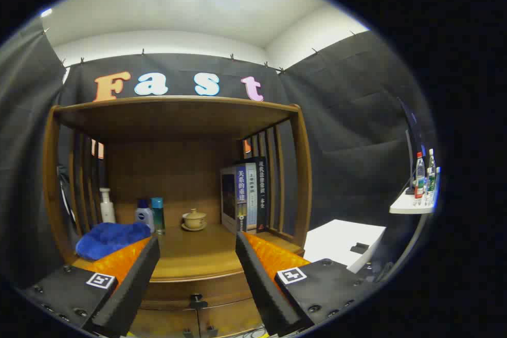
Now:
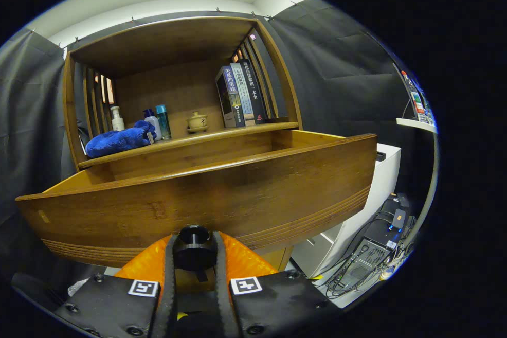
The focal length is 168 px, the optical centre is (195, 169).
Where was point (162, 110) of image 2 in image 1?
[158, 205]
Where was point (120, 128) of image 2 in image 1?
[109, 218]
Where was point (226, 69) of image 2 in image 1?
[239, 171]
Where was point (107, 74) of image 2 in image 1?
[99, 139]
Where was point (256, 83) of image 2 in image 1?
[267, 188]
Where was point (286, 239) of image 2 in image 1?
out of view
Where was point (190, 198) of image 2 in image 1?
out of view
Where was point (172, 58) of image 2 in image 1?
[178, 135]
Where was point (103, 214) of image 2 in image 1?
out of view
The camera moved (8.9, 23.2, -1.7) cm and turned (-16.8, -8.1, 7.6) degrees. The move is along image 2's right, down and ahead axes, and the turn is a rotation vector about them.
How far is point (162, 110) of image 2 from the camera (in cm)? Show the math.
Same point in image 1: (158, 205)
Lens distortion: too large to triangulate
Estimated depth ≈ 60.0 cm
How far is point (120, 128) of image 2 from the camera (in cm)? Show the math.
Same point in image 1: (109, 218)
Lens distortion: too large to triangulate
Estimated depth ≈ 58.9 cm
